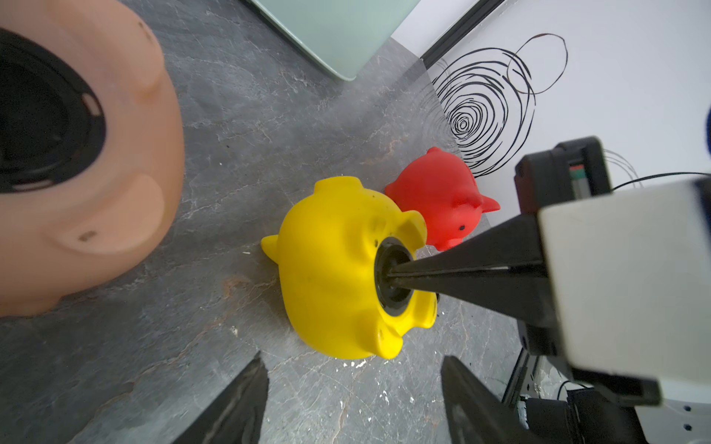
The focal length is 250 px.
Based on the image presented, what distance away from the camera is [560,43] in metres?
0.552

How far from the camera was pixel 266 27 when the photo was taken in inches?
11.60

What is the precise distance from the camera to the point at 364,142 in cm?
36.0

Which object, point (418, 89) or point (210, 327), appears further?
point (418, 89)

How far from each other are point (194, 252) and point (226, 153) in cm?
8.3

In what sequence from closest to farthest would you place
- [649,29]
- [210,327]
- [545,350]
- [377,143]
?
[545,350]
[210,327]
[377,143]
[649,29]

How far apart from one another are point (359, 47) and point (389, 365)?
34.4 cm

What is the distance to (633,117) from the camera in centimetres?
49.0

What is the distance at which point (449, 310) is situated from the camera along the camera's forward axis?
367mm

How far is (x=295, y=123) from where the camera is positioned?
0.276 meters

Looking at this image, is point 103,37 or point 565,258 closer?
point 565,258

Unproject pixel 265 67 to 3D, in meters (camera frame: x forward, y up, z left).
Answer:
(0.273, 0.161, 0.096)

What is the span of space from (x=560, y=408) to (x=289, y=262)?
1.499 ft

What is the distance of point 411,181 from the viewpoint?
1.024 feet

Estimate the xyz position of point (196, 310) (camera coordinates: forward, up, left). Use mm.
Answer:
(160, -52, 100)

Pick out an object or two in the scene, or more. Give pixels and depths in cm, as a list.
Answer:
- yellow pig (331,268): 13.6 cm
- red pig (434,196): 29.0 cm
- pink pig (115,173): 8.0 cm

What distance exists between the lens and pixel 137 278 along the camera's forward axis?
14.5cm

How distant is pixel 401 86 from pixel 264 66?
342 mm
